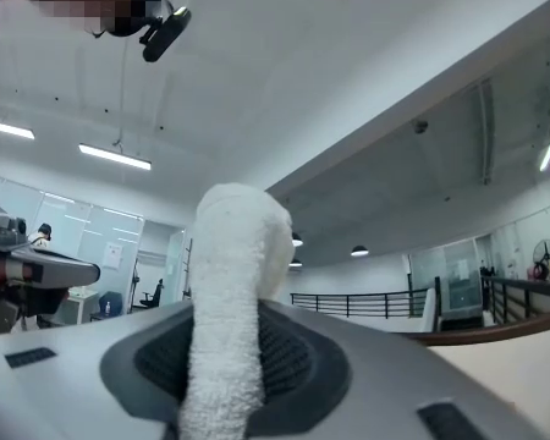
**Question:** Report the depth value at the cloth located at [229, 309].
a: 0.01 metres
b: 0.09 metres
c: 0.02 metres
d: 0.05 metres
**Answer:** b

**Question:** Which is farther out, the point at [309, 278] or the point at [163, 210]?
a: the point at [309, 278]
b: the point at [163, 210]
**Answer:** a

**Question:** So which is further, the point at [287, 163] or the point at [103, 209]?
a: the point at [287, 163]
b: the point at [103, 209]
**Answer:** b

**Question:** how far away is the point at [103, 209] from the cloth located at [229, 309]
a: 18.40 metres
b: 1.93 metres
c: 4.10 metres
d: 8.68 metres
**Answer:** c

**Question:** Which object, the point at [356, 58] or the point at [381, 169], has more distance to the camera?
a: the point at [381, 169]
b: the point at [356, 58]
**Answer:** a

